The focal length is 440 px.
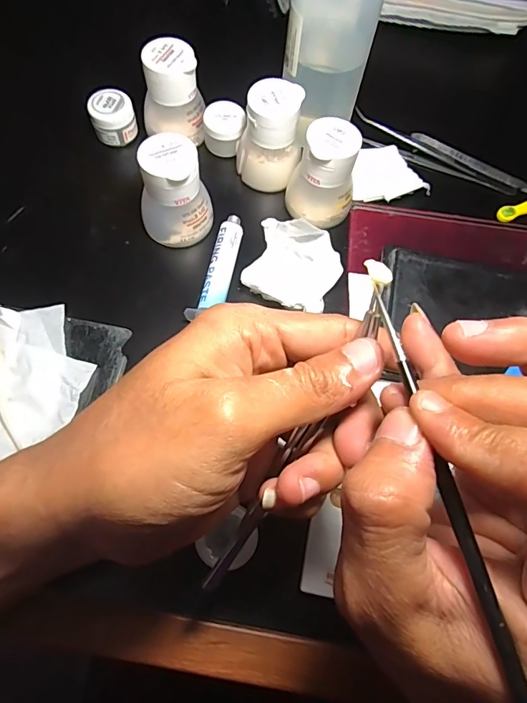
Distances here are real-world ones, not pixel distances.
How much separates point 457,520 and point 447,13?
48.5 cm

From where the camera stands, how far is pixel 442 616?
12.0cm

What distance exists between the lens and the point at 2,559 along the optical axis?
146 millimetres

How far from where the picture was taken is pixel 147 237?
32.2 centimetres

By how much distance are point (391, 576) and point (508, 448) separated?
4.5 cm

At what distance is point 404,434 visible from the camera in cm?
12.5

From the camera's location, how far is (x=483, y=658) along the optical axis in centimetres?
11.2

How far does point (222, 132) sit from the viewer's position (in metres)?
0.336

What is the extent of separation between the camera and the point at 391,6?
0.416 m

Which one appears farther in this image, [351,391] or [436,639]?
[351,391]

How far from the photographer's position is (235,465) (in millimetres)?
131

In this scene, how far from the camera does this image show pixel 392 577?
11.5cm

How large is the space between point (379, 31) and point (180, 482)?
542mm

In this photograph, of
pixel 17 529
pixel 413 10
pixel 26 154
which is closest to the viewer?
pixel 17 529

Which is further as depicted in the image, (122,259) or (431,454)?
(122,259)

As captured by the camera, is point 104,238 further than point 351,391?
Yes

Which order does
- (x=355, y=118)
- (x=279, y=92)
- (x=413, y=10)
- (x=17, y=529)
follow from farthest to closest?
(x=413, y=10) > (x=355, y=118) > (x=279, y=92) > (x=17, y=529)

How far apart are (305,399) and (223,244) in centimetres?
18.8

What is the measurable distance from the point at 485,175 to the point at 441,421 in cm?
31.9

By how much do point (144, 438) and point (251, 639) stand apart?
0.534 ft

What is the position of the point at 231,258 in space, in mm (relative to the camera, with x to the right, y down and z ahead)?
(-22, -65, 305)

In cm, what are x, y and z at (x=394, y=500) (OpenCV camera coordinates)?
(3.3, 3.8, 11.2)

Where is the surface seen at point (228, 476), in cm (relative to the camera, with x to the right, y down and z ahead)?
(-1.1, 3.7, 13.1)
